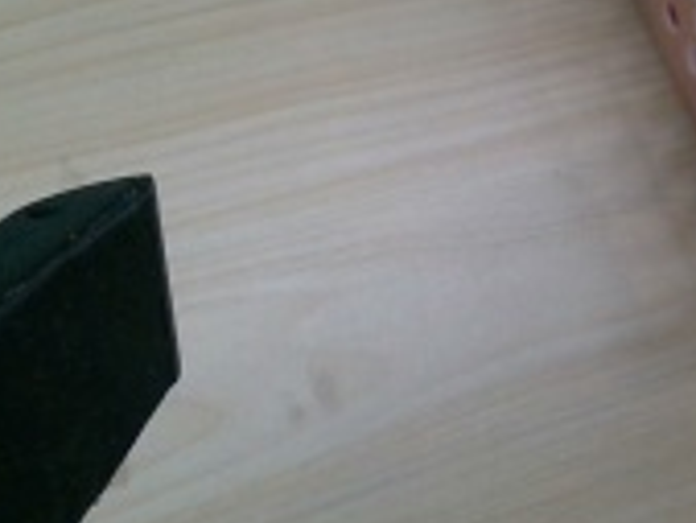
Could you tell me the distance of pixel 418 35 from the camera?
0.26m

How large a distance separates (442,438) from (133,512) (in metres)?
0.07

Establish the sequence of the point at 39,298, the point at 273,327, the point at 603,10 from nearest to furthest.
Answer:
1. the point at 39,298
2. the point at 273,327
3. the point at 603,10

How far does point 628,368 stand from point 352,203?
0.274 feet

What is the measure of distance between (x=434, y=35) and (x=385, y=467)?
0.12 m

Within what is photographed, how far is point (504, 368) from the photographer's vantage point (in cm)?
21.6

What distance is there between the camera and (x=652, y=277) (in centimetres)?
21.7

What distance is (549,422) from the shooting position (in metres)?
0.21

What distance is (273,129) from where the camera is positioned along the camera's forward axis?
253 millimetres

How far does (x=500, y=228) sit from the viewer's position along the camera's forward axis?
0.755 feet

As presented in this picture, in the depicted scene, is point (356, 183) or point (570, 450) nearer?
point (570, 450)

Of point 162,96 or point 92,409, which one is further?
point 162,96

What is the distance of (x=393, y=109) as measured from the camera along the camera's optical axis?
0.25 meters

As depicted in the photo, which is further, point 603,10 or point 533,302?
point 603,10

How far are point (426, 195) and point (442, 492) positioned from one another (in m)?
0.08

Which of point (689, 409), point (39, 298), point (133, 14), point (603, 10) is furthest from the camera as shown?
point (133, 14)

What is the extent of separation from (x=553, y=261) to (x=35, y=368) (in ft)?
0.55

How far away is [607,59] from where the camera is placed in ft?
0.80

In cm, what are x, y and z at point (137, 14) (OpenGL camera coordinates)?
(-6.0, 7.3, -27.8)

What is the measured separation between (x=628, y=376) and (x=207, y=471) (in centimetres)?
10.0

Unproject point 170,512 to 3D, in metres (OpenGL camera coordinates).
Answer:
(-0.038, -0.056, -0.218)

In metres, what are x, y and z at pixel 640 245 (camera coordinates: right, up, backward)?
(0.075, 0.004, -0.221)

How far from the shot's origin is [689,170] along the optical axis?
0.23 metres
